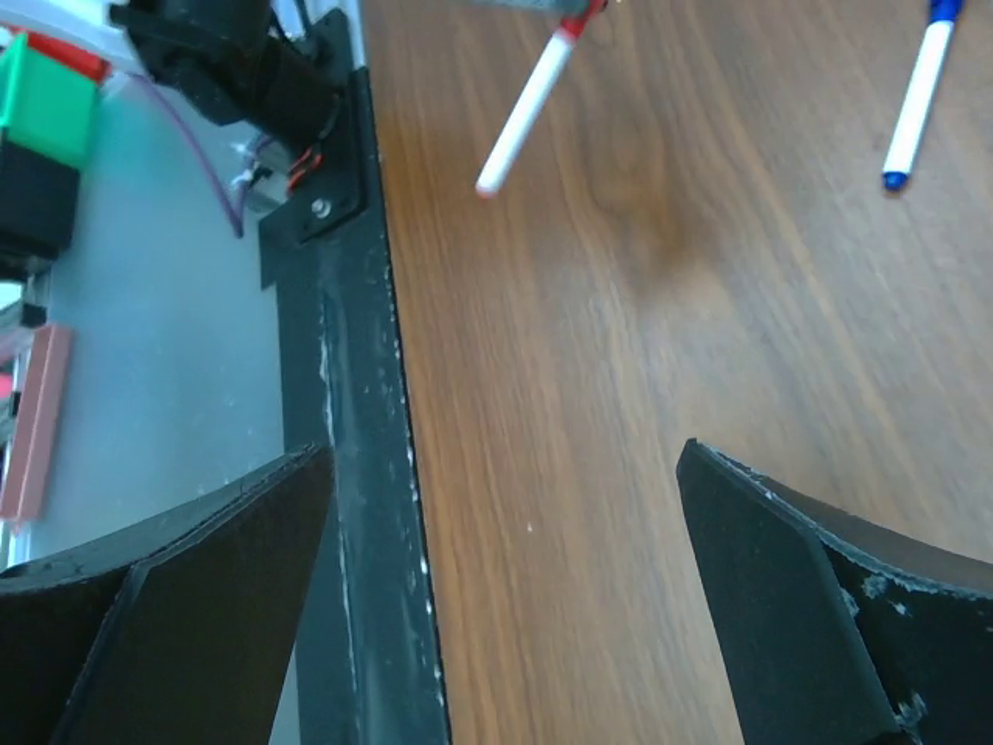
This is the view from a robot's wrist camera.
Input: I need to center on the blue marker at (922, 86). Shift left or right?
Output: right
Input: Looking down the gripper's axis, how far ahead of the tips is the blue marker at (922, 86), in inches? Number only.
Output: 6.9
